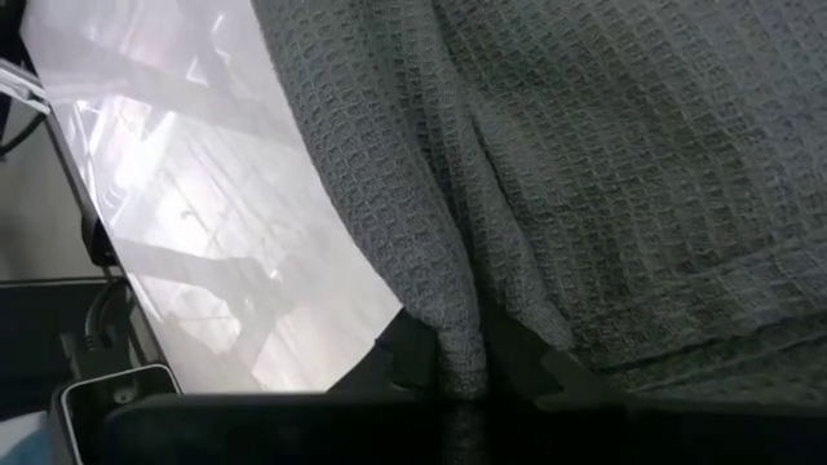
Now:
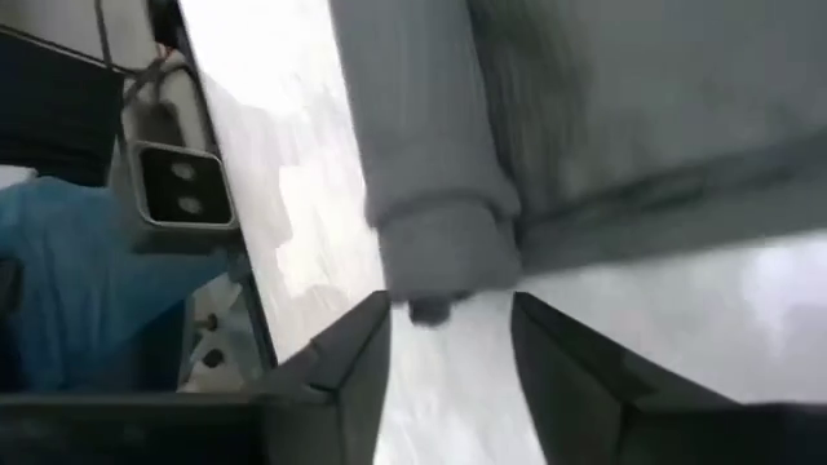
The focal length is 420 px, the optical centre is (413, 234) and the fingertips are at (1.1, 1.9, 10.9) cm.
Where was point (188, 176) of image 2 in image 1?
[129, 399]
